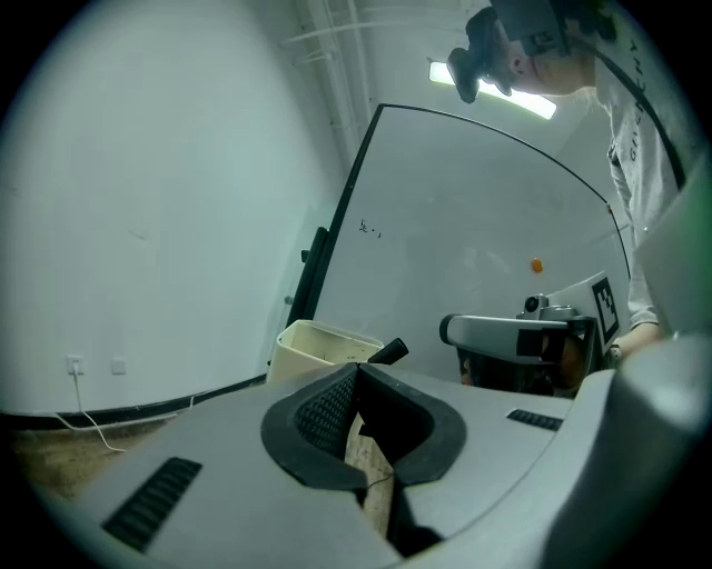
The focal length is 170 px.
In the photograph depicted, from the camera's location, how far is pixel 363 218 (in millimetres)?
318

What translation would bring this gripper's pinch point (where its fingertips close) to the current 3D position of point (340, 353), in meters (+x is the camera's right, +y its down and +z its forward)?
(-0.028, 0.041, 0.100)

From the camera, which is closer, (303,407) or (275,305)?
(303,407)

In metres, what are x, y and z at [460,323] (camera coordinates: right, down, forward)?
(0.077, 0.031, 0.112)

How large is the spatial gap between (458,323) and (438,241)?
0.228m

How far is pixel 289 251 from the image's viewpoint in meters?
1.861

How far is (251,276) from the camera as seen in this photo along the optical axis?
1419 mm

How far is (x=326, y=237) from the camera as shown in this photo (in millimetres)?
312

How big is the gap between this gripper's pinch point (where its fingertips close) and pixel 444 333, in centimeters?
6.4

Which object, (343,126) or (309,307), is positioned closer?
(309,307)

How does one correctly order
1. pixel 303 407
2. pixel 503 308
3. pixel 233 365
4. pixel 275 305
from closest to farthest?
pixel 303 407
pixel 503 308
pixel 233 365
pixel 275 305

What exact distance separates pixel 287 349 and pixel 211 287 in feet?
4.477

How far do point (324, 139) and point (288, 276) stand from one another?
199.3 centimetres

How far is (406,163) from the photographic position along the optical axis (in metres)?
0.351

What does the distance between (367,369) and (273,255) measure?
1793 mm

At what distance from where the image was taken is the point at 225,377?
1.221 meters

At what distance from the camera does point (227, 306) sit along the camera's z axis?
1214 mm

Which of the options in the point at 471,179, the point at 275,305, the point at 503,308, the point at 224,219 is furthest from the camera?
the point at 275,305

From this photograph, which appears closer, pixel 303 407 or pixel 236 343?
pixel 303 407

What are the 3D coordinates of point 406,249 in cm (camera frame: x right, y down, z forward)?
(9.2, -6.0, 29.6)

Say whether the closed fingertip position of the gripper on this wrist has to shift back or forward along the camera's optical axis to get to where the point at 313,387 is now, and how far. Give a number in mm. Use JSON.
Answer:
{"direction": "back", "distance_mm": 36}

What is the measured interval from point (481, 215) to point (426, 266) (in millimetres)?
190

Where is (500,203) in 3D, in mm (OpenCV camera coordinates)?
(346, -189, 308)

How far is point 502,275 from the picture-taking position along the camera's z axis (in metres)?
0.270

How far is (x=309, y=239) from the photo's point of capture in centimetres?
217.8

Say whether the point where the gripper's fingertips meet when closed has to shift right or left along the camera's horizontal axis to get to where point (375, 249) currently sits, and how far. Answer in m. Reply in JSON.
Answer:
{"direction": "right", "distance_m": 0.028}

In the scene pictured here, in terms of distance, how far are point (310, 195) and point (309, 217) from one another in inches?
11.64
